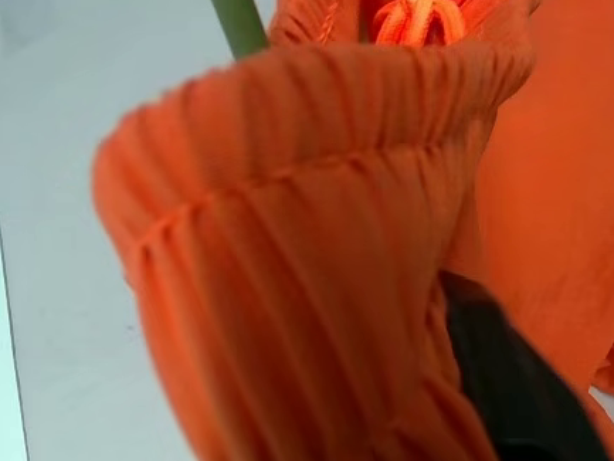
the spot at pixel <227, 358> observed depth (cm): 5.8
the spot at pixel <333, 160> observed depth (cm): 6.0
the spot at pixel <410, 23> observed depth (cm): 10.2
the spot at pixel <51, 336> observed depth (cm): 32.7
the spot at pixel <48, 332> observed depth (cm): 33.0
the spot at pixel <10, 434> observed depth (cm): 30.6
